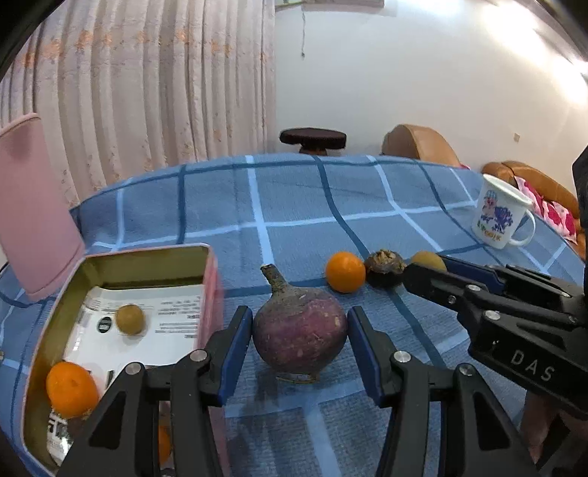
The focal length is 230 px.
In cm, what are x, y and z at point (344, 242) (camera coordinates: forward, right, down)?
(26.2, 5.8, 0.5)

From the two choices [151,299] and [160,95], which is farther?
[160,95]

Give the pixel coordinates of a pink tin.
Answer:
(215, 289)

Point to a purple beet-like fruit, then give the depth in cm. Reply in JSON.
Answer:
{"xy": [300, 333], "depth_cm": 9.6}

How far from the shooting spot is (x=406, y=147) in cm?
130.0

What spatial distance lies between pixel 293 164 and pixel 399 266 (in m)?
0.218

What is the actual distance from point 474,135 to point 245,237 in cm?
279.8

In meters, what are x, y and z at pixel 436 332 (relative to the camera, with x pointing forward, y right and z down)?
(0.158, 0.122, 0.078)

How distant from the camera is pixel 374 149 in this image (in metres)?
2.292

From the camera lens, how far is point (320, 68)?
1933mm

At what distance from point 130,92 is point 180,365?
121.8cm

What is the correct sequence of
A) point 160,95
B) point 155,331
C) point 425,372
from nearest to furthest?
1. point 425,372
2. point 155,331
3. point 160,95

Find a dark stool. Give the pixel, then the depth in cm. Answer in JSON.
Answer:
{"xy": [313, 138], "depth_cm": 187.4}

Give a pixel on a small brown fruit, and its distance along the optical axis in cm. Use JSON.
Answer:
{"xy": [130, 319], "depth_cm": 13.9}

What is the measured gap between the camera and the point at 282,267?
225 mm

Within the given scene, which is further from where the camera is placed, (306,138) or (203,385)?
(306,138)

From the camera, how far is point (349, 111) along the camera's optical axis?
7.011 ft

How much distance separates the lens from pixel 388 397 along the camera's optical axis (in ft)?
0.190

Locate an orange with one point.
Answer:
(72, 389)

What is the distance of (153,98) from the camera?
855mm

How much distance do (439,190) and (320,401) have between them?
0.403 m

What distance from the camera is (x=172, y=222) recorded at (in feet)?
0.922
